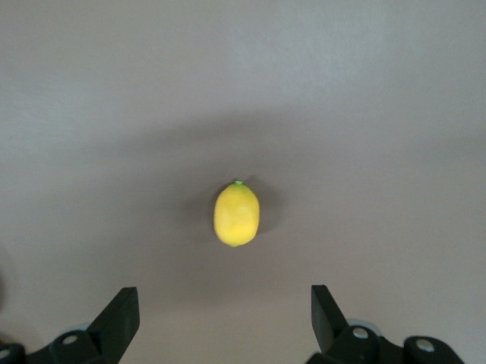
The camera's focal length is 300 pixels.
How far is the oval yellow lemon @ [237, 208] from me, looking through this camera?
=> Approx. 39.3cm
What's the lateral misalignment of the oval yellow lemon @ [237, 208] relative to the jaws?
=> Right by 0.3cm
